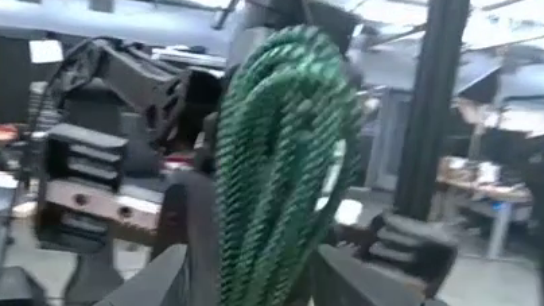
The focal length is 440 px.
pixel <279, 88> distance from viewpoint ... 104 millimeters
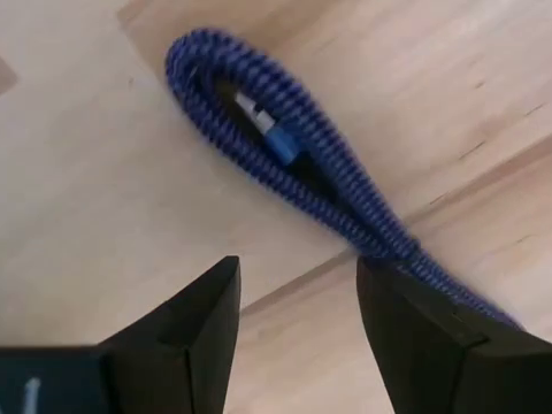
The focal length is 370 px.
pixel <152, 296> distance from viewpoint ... 114 millimeters
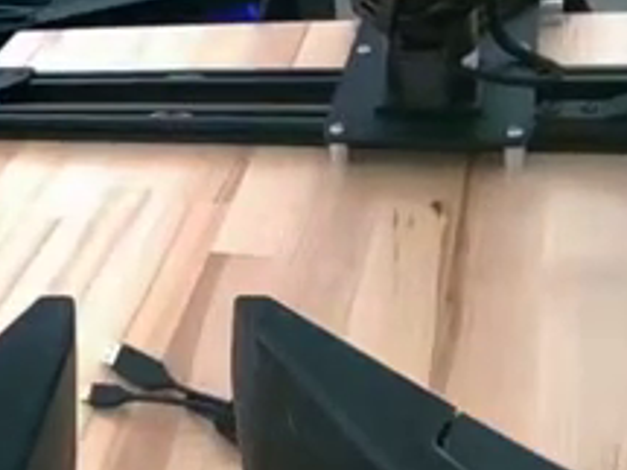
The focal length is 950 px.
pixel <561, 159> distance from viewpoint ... 633 millimeters
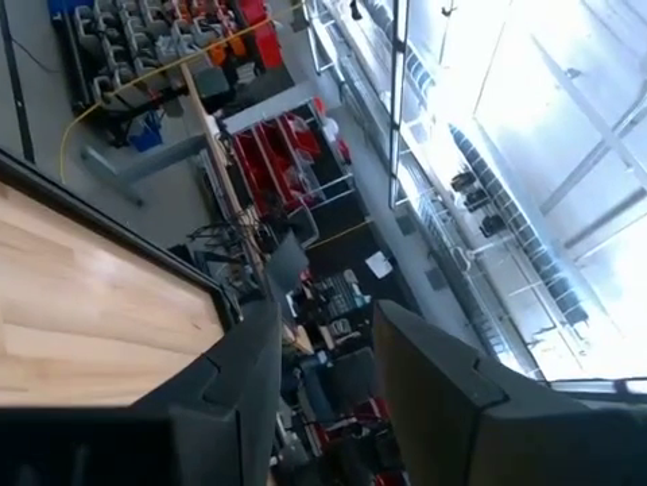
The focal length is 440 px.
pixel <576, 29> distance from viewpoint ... 3070 millimeters
